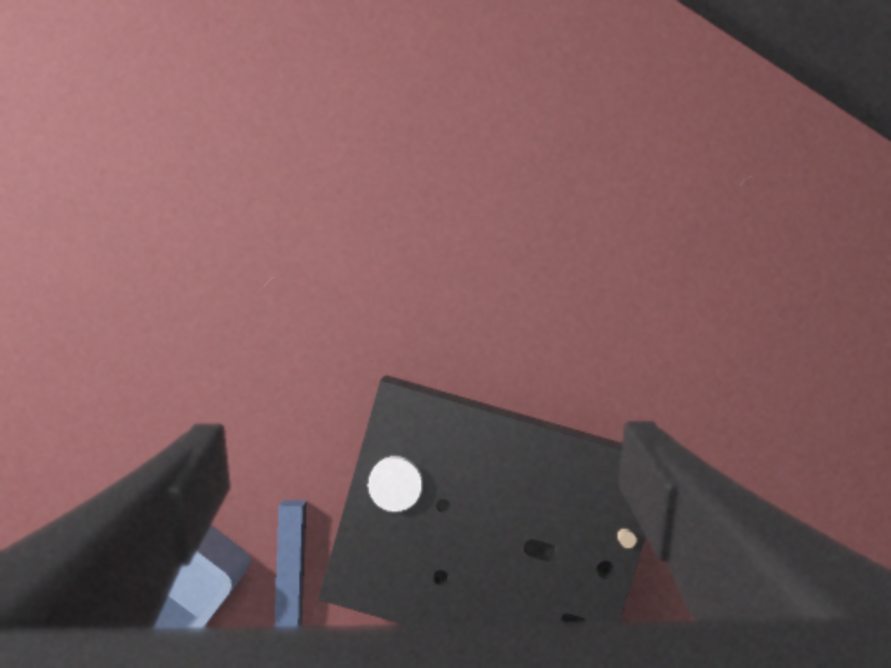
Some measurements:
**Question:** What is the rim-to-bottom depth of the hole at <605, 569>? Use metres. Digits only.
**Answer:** 0.015

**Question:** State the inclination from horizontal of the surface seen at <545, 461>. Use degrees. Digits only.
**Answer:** 0

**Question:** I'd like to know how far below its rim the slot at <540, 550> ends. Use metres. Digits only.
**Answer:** 0.011

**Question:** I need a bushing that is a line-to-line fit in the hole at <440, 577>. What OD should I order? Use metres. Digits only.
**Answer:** 0.011

